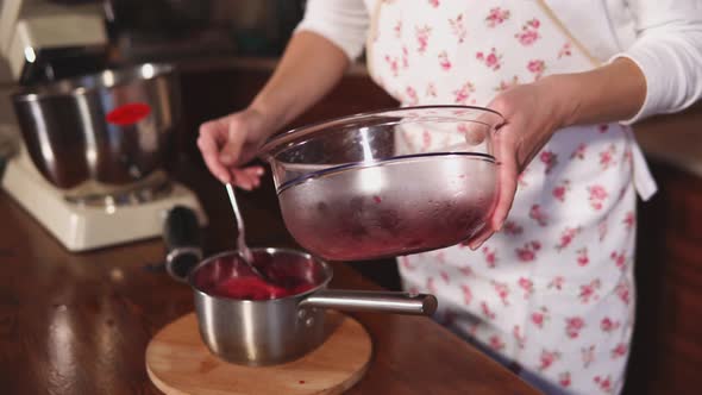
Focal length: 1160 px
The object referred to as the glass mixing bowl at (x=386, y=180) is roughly 0.21 m long.
